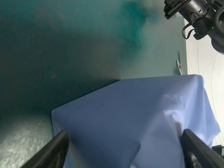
<question>Along the direction of approach, how far does the paper at column 122, row 111 lie ahead of the tips?</question>
<answer>That'd be 1.8 cm.</answer>
<question>Does the extended centerline of the gripper come within 2 cm of the paper at column 122, row 111?</question>
<answer>Yes</answer>
